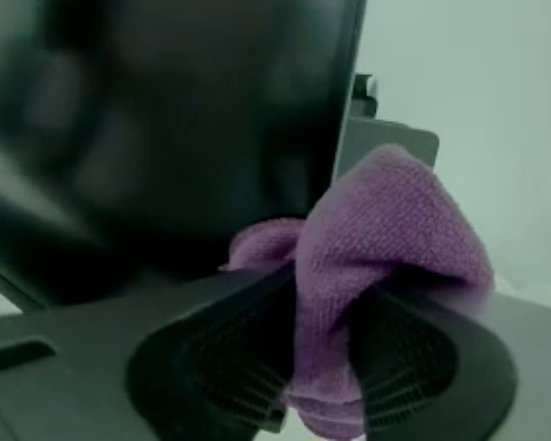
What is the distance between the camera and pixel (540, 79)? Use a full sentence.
The distance from the camera to pixel (540, 79) comes out to 43.5 centimetres.
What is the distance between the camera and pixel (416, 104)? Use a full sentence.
The distance from the camera to pixel (416, 104) comes out to 112.3 centimetres.
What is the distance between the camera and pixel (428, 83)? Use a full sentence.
The distance from the camera to pixel (428, 83) comes out to 100.9 centimetres.
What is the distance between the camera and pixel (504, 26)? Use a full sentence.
The distance from the camera to pixel (504, 26) comes out to 51.5 centimetres.
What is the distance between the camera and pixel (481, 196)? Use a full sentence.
The distance from the camera to pixel (481, 196) comes out to 67.9 centimetres.
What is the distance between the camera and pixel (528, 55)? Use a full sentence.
The distance from the camera to pixel (528, 55) comes out to 45.5 centimetres.
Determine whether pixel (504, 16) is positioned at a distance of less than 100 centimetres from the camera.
Yes
